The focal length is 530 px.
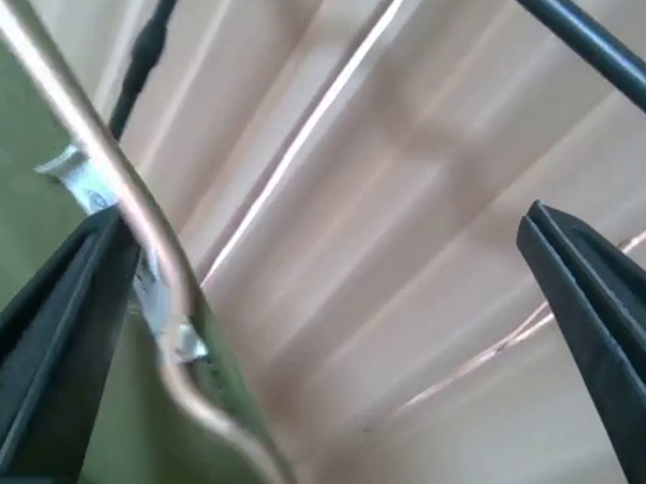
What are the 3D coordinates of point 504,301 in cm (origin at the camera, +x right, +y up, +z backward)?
(25.4, -8.4, -76.8)

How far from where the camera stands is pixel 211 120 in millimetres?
846

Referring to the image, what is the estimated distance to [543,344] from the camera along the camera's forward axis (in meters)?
0.77

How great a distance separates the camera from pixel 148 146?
3.110 feet

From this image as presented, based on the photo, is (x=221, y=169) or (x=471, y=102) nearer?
(x=471, y=102)

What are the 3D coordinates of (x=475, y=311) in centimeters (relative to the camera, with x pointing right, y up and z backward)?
(22.1, -10.1, -79.8)

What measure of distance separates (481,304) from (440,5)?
0.41 meters

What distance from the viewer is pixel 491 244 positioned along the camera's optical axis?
74.2 cm

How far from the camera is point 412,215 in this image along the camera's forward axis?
0.76 metres

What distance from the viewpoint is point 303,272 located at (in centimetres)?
91.3

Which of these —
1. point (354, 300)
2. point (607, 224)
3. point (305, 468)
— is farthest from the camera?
point (305, 468)

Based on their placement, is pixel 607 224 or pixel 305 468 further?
pixel 305 468

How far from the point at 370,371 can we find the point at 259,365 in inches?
9.75

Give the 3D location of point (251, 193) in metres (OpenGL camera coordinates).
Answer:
(-0.122, 0.081, -0.890)

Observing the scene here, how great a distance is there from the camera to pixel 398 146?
2.448 feet

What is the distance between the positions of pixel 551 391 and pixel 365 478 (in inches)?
18.44

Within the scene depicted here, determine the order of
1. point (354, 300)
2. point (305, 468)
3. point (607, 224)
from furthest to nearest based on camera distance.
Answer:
point (305, 468)
point (354, 300)
point (607, 224)

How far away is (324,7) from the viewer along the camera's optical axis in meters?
0.70

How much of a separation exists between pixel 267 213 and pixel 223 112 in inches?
6.89

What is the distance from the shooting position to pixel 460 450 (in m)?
0.94

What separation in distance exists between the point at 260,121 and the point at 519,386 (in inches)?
22.24

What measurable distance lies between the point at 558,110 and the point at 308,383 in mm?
660

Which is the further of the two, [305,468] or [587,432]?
[305,468]
